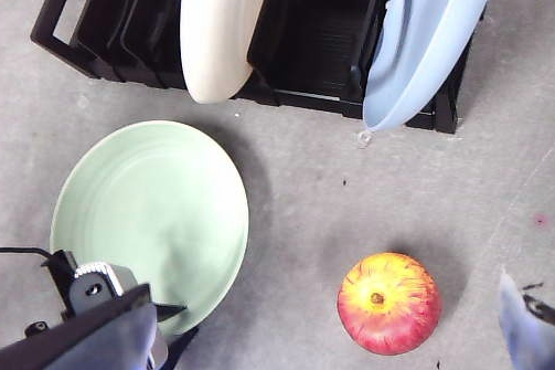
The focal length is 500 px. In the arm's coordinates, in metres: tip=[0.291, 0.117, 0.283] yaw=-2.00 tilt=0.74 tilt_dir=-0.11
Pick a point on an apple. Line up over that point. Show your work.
Apple: at (390, 304)
Going straight down, the gripper lands at: (416, 341)
Offset right in the picture ≈ -0.016 m
Offset up in the picture ≈ 0.023 m
Picture right, in the arm's axes = (cos(yaw), sin(yaw)) = (cos(-2.00), sin(-2.00)) = (-0.416, -0.909)
Picture up, in the arm's axes = (-sin(yaw), cos(yaw)) = (0.909, -0.416)
Move = offset right * picture right + offset up * picture up = -0.016 * (-0.416, -0.909) + 0.023 * (0.909, -0.416) = (0.028, 0.005) m
Goal = tip + move = (0.291, 0.117) + (0.028, 0.005) = (0.319, 0.122) m
Length of the move = sqrt(0.028^2 + 0.005^2) = 0.028 m
Lined up before the move (within 0.02 m)? 0.028 >= 0.02, so no
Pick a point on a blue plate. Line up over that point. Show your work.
Blue plate: at (434, 28)
Going straight down, the gripper lands at: (416, 341)
Offset right in the picture ≈ 0.027 m
Offset up in the picture ≈ 0.161 m
Picture right, in the arm's axes = (cos(yaw), sin(yaw)) = (cos(-2.00), sin(-2.00)) = (-0.416, -0.909)
Picture up, in the arm's axes = (-sin(yaw), cos(yaw)) = (0.909, -0.416)
Move = offset right * picture right + offset up * picture up = 0.027 * (-0.416, -0.909) + 0.161 * (0.909, -0.416) = (0.135, -0.092) m
Goal = tip + move = (0.291, 0.117) + (0.135, -0.092) = (0.426, 0.025) m
Length of the move = sqrt(0.135^2 + (-0.092)^2) = 0.163 m
Lined up before the move (within 0.02 m)? 0.163 >= 0.02, so no
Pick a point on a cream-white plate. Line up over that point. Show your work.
Cream-white plate: at (219, 16)
Going straight down, the gripper lands at: (416, 341)
Offset right in the picture ≈ -0.107 m
Offset up in the picture ≈ 0.194 m
Picture right, in the arm's axes = (cos(yaw), sin(yaw)) = (cos(-2.00), sin(-2.00)) = (-0.416, -0.909)
Picture up, in the arm's axes = (-sin(yaw), cos(yaw)) = (0.909, -0.416)
Move = offset right * picture right + offset up * picture up = -0.107 * (-0.416, -0.909) + 0.194 * (0.909, -0.416) = (0.221, 0.017) m
Goal = tip + move = (0.291, 0.117) + (0.221, 0.017) = (0.512, 0.134) m
Length of the move = sqrt(0.221^2 + 0.017^2) = 0.222 m
Lined up before the move (within 0.02 m)? 0.222 >= 0.02, so no
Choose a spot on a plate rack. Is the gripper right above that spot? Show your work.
Plate rack: at (313, 43)
Going straight down, the gripper lands at: (416, 341)
Offset right in the picture ≈ -0.089 m
Offset up in the picture ≈ 0.272 m
Picture right, in the arm's axes = (cos(yaw), sin(yaw)) = (cos(-2.00), sin(-2.00)) = (-0.416, -0.909)
Picture up, in the arm's axes = (-sin(yaw), cos(yaw)) = (0.909, -0.416)
Move = offset right * picture right + offset up * picture up = -0.089 * (-0.416, -0.909) + 0.272 * (0.909, -0.416) = (0.284, -0.032) m
Goal = tip + move = (0.291, 0.117) + (0.284, -0.032) = (0.575, 0.085) m
Length of the move = sqrt(0.284^2 + (-0.032)^2) = 0.286 m
Lined up (within 0.02 m)? 0.286 >= 0.02, so no
